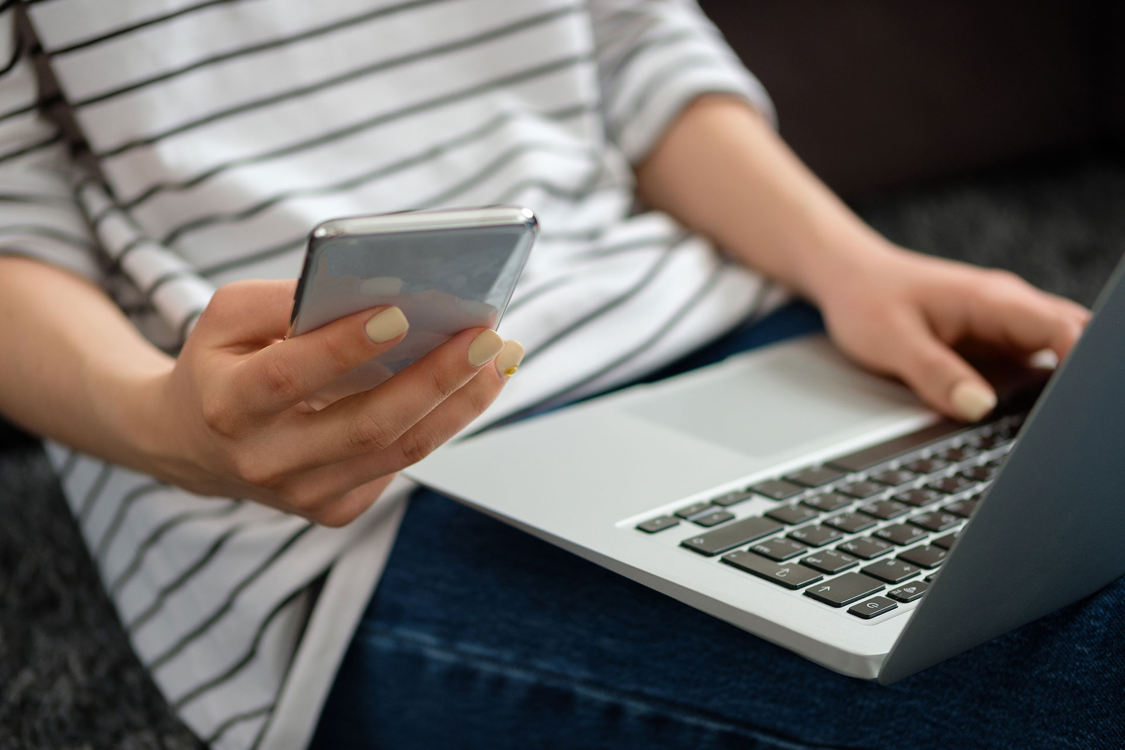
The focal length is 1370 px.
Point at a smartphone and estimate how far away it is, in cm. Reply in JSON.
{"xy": [412, 278], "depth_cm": 44.0}
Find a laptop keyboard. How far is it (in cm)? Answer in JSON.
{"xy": [856, 518], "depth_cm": 55.2}
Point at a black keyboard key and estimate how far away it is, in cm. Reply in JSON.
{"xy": [896, 446], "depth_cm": 63.8}
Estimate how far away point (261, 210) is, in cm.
70.3
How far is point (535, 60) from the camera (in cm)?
81.9
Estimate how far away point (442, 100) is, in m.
0.79
